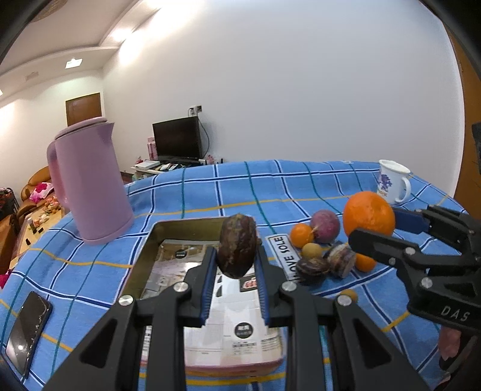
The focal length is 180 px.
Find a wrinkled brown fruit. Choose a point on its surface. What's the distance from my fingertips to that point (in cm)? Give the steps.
Where the fingertips would meet: at (235, 253), depth ≈ 13.1 cm
Wrinkled brown fruit: at (237, 254), depth ≈ 9.8 cm
Ahead = object depth − fingertip depth = 9.8 − 13.1 = -3.3 cm
Right of the fingertips ≈ 0.2 cm
Down from the fingertips ≈ -0.8 cm
Total distance = √(ahead² + right² + down²) = √((-3.3)² + 0.2² + (-0.8)²) = 3.4 cm
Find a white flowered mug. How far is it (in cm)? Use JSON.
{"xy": [391, 182], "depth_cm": 33.4}
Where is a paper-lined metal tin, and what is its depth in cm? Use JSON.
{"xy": [140, 265], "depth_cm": 19.3}
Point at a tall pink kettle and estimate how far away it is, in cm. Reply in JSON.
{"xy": [90, 180], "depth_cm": 24.5}
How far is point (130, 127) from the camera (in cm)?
252.7
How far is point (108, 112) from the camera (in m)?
2.809
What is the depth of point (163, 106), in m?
1.940
